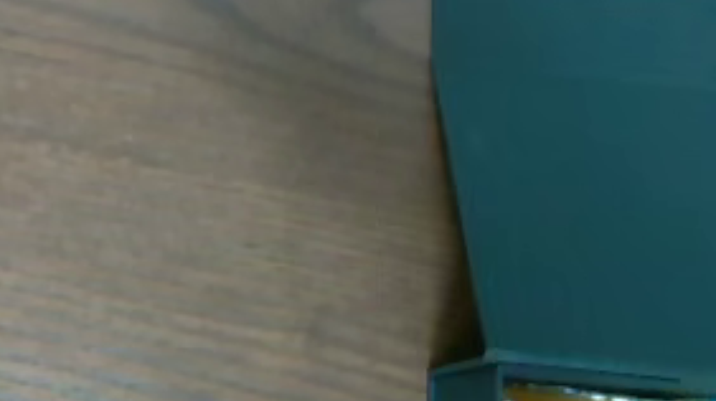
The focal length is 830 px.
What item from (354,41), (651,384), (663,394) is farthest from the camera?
(354,41)

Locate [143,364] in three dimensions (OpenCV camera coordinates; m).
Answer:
(-0.104, 0.079, 0.389)

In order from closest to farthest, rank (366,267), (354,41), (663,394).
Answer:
(663,394) → (366,267) → (354,41)

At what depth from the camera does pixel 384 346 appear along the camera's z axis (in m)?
0.417

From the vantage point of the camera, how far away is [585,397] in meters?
0.378

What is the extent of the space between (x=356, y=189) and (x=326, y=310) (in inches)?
2.57

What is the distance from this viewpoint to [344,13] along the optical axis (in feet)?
1.505

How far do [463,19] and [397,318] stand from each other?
17.2cm

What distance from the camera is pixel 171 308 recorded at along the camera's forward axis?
399 mm

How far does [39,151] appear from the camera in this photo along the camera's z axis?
0.403 meters

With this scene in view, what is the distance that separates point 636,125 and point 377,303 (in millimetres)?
165

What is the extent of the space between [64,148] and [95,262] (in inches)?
2.44

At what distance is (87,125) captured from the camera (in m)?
0.412

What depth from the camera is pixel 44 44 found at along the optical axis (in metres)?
0.418

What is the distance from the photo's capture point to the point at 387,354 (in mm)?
416

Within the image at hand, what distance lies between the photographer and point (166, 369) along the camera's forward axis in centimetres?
39.1

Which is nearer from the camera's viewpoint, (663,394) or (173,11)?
(663,394)

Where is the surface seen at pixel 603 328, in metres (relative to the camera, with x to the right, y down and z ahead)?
(0.098, 0.052, 0.364)

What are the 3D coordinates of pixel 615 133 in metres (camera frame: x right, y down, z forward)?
(0.129, -0.035, 0.448)

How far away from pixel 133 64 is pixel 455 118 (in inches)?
6.72

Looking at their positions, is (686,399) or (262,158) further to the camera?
(262,158)

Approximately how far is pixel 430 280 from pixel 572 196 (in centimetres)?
7.9

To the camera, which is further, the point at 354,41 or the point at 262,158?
the point at 354,41
